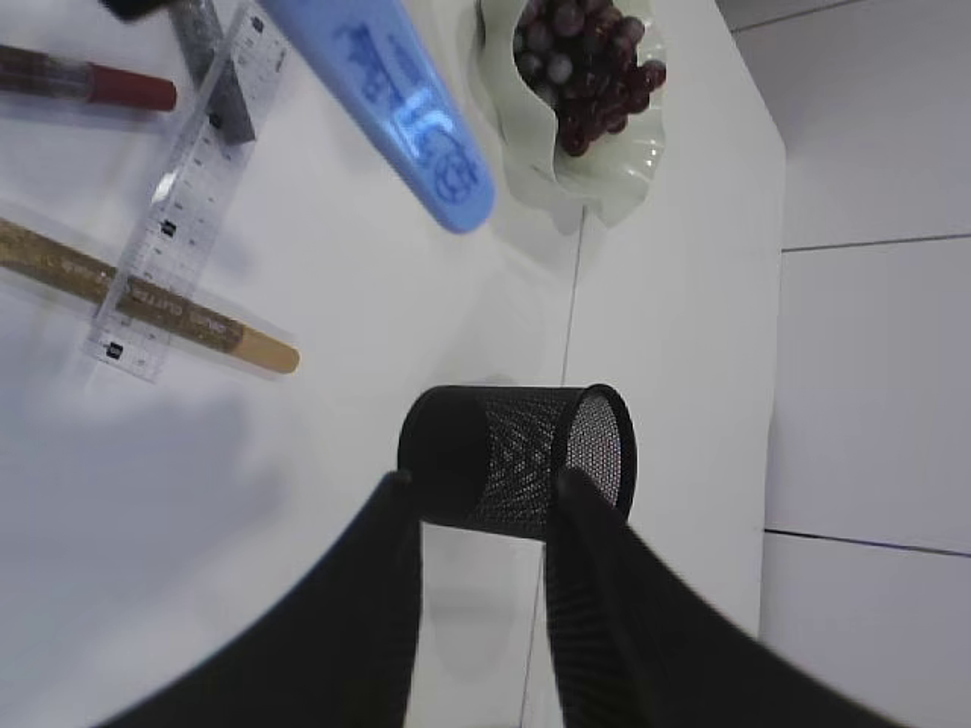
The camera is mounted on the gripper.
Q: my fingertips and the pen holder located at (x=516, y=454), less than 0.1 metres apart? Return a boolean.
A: False
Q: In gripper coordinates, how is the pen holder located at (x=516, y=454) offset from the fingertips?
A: Right 0.020 metres, then down 0.129 metres, then forward 0.205 metres
